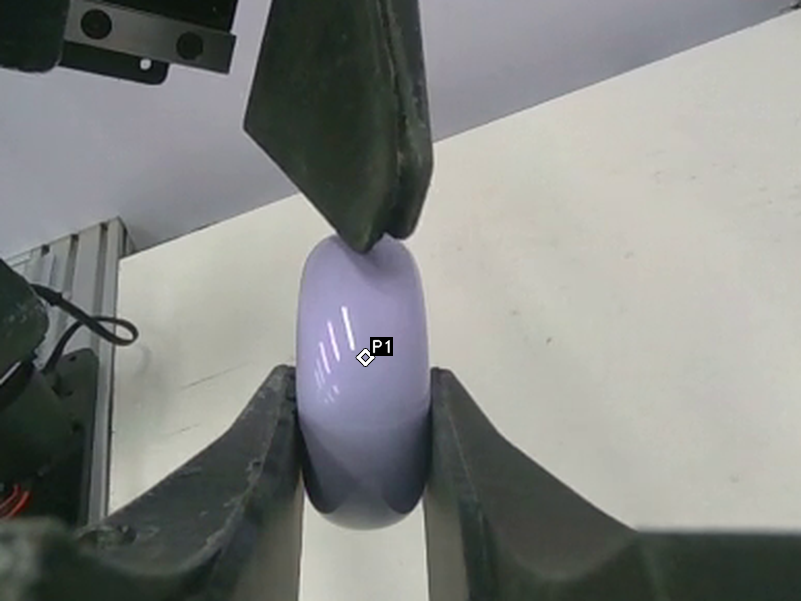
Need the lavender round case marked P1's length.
roughly 0.041m
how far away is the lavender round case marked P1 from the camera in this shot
roughly 0.116m
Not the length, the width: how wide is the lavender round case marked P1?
roughly 0.020m
